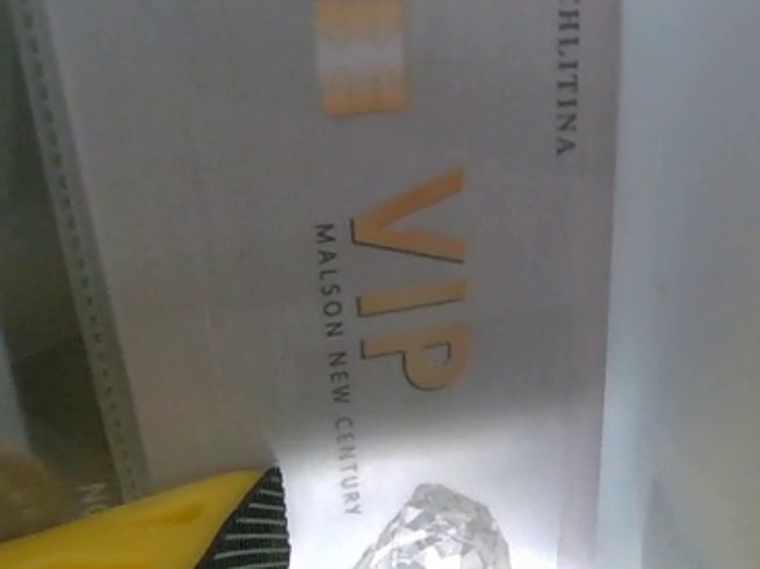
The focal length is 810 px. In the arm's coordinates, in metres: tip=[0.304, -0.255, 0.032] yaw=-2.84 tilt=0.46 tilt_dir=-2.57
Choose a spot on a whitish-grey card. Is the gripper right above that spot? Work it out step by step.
Whitish-grey card: at (436, 337)
Spot straight below the gripper: (438, 471)
Gap right in the picture ≈ 0.000 m
Gap up in the picture ≈ 0.019 m
Picture right, in the arm's axes = (cos(yaw), sin(yaw)) = (cos(-2.84), sin(-2.84)) = (-0.955, -0.297)
Picture up, in the arm's axes = (-sin(yaw), cos(yaw)) = (0.297, -0.955)
Move = gap right × picture right + gap up × picture up = 0.000 × (-0.955, -0.297) + 0.019 × (0.297, -0.955) = (0.006, -0.018) m
Target = tip + move = (0.304, -0.255) + (0.006, -0.018) = (0.310, -0.273) m
Distance to move = √(0.006² + (-0.018)²) = 0.019 m
Lined up (within 0.02 m)? 0.019 < 0.02, so yes
